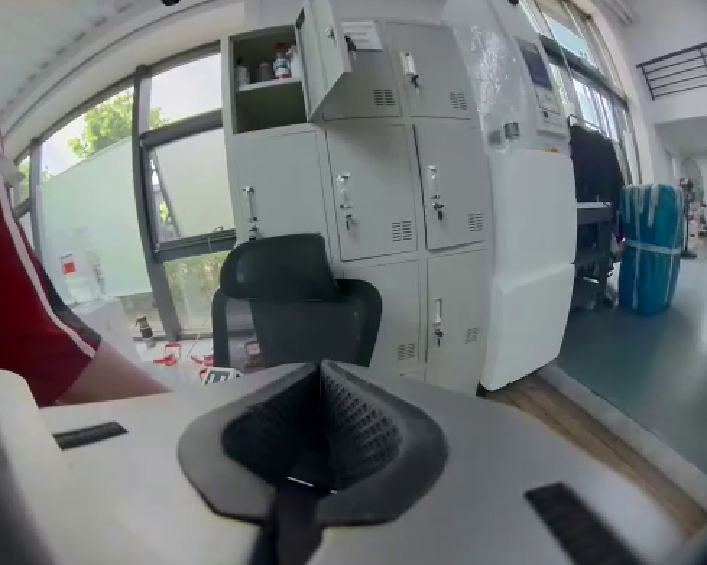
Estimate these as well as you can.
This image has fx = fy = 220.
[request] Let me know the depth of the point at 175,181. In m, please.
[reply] Approximately 1.15 metres
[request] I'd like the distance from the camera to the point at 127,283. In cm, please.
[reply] Approximately 118 centimetres
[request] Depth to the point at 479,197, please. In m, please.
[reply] Approximately 0.74 metres
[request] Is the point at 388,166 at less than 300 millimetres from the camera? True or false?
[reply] False
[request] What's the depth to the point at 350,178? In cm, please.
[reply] Approximately 64 centimetres
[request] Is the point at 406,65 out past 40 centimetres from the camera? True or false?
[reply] True
